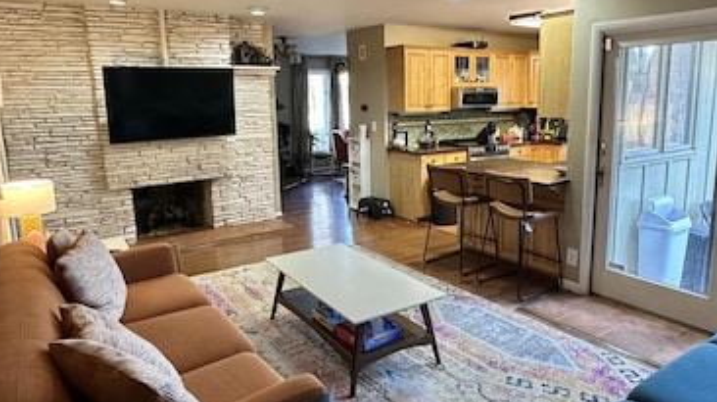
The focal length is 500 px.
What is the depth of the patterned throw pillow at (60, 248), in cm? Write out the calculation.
Endpoints: (47, 261), (82, 231)
Actual span: about 24.0 cm
Apparent span = sqrt((82 - 47)^2 + (261 - 231)^2) = 46 px
Depth = focal length * actual span / apparent span = 500 * 24.0 / 46 = 260.9 cm
